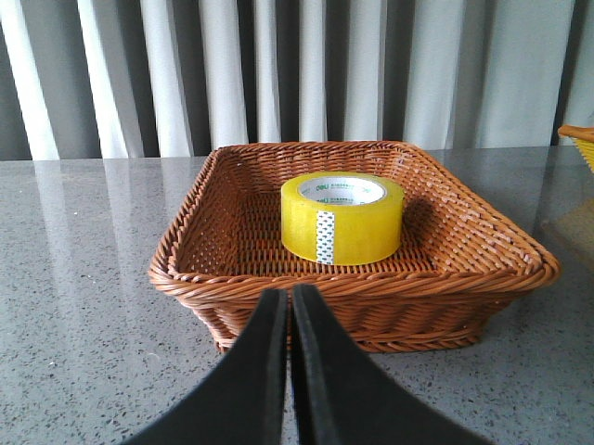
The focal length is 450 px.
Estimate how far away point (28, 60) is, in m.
0.698
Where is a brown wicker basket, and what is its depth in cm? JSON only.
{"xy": [462, 261], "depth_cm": 34.6}
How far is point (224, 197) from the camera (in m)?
0.464
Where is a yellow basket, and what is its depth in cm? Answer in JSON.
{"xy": [580, 133], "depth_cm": 58.1}
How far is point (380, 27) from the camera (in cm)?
70.7
